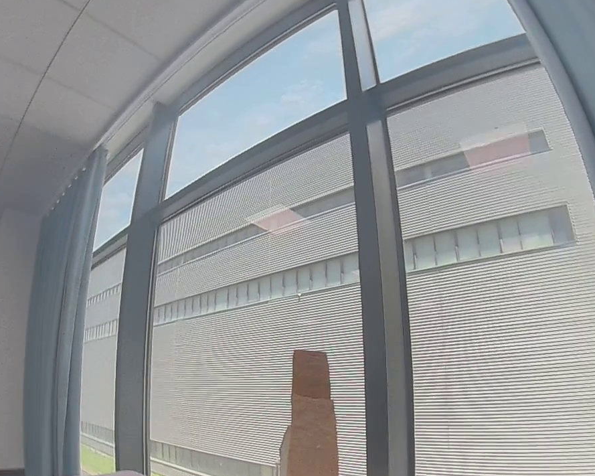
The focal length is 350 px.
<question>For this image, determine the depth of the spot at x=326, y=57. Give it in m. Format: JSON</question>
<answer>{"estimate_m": 1.547}</answer>
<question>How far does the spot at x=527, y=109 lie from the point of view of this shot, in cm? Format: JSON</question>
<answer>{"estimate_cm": 91.1}</answer>
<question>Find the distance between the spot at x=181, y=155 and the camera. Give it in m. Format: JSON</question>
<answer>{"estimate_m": 2.189}</answer>
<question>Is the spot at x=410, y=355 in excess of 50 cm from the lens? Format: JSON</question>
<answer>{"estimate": true}</answer>
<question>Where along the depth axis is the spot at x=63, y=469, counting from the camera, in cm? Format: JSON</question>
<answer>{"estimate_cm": 164.7}</answer>
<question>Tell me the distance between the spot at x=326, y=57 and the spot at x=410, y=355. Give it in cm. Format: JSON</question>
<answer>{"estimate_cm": 132.9}</answer>
